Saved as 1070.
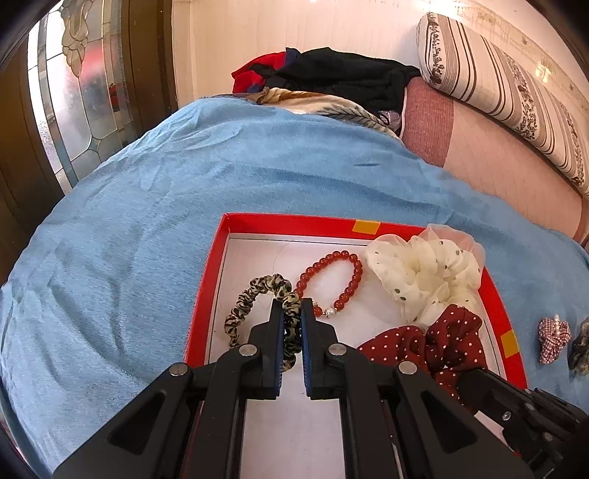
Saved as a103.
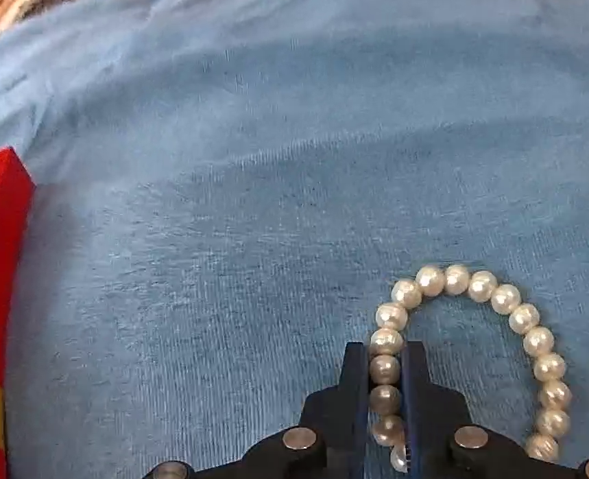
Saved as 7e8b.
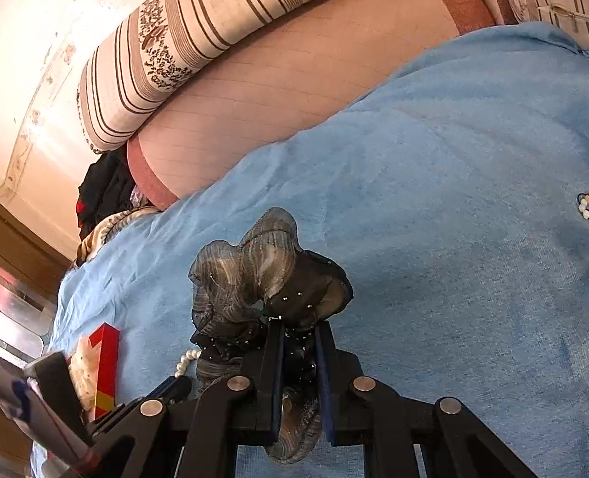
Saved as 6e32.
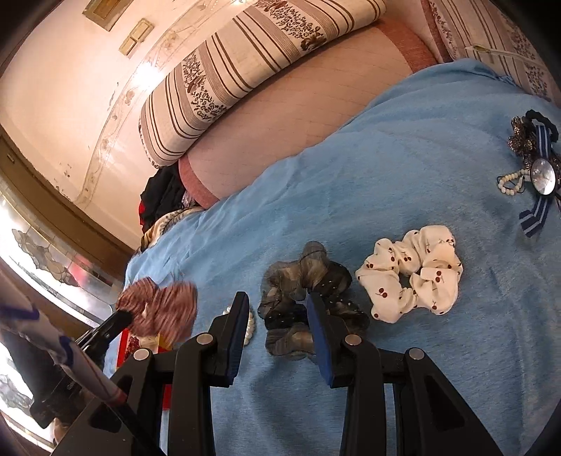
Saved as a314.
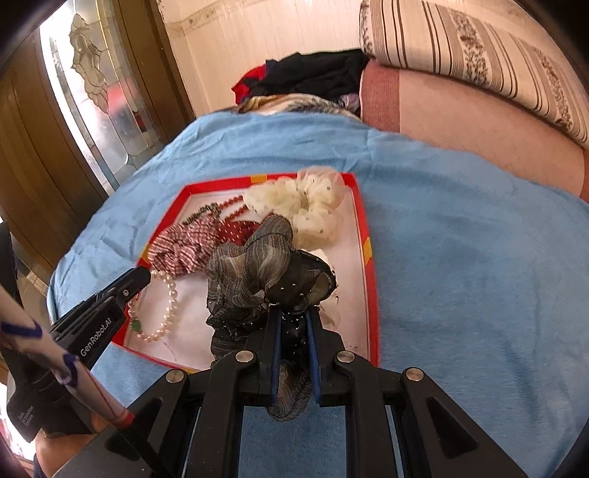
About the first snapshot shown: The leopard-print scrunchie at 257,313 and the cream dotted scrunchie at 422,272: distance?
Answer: 129 mm.
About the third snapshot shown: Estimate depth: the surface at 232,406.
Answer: 66 mm.
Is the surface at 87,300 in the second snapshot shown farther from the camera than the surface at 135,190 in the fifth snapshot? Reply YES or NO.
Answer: NO.
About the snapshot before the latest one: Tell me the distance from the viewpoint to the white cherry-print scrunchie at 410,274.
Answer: 148 mm.
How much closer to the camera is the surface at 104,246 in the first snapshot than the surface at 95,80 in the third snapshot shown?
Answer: 230 mm.
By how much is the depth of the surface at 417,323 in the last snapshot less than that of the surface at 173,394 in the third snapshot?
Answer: 32 mm.
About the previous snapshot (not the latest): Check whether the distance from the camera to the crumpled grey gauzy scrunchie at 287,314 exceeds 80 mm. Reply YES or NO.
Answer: YES.
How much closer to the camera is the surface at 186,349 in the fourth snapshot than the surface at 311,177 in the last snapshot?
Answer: 194 mm.
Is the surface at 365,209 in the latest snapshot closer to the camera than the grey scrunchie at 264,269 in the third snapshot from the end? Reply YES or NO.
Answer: NO.
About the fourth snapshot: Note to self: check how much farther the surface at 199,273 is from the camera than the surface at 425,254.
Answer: 264 mm.
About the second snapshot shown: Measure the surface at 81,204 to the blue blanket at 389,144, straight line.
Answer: 140 mm.
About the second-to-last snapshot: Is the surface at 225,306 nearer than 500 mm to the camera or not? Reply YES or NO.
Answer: YES.
